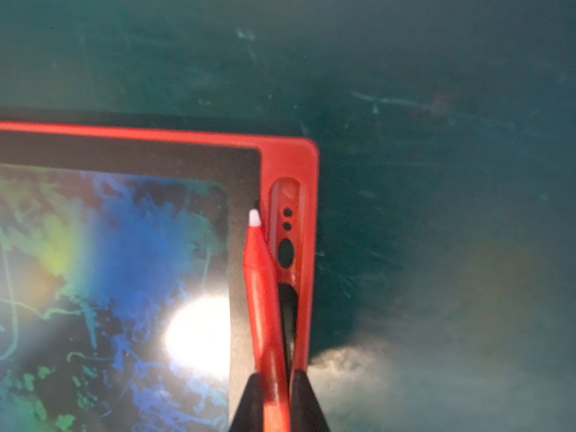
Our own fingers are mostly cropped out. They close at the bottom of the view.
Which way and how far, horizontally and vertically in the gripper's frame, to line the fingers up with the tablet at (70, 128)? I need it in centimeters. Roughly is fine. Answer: left by 6 / up by 7
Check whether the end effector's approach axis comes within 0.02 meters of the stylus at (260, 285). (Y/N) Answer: N
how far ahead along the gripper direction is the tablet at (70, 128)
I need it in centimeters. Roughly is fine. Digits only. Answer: 3
